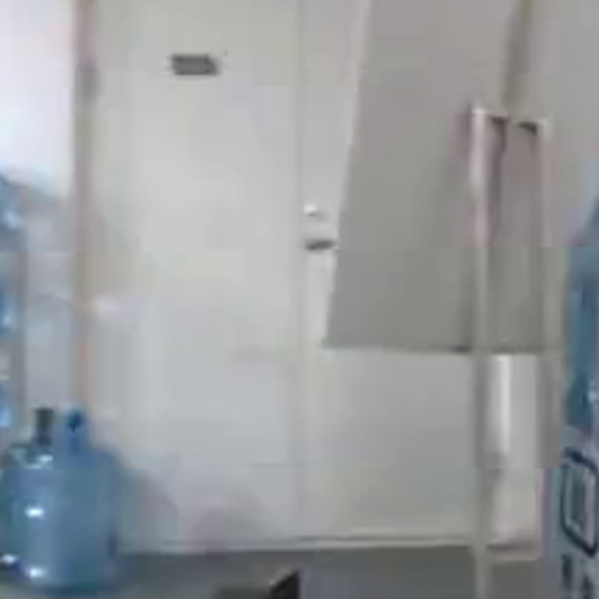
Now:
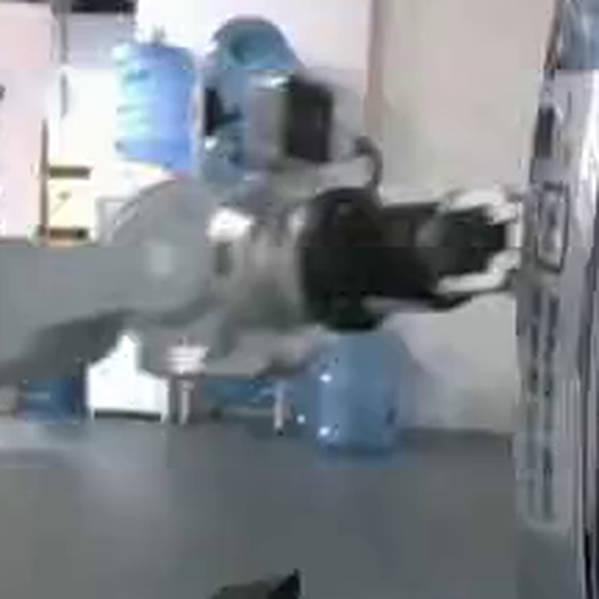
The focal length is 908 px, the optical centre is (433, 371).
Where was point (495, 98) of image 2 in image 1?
[212, 207]
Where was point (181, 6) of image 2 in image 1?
out of view
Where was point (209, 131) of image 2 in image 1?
out of view
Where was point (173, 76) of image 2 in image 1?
out of view
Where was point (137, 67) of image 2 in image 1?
out of view
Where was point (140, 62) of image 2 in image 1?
out of view
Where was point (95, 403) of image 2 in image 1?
out of view
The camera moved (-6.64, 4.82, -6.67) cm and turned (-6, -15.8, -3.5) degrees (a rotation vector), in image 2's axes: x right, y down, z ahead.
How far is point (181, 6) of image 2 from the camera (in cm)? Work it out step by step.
In image 1: out of view, so can't triangulate
Estimated depth ≈ 310.3 cm
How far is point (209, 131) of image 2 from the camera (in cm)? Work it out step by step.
In image 1: out of view, so can't triangulate
Estimated depth ≈ 304.2 cm
